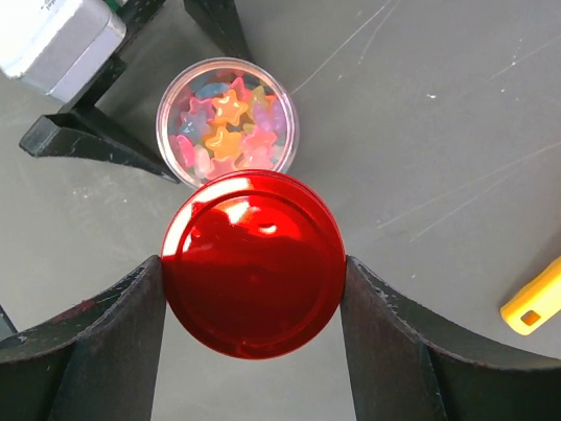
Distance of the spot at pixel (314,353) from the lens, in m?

0.334

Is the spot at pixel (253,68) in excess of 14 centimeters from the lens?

yes

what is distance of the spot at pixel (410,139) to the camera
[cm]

31.5

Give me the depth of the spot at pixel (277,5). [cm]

29.6

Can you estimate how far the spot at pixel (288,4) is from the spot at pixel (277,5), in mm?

8

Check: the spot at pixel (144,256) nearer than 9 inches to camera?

no

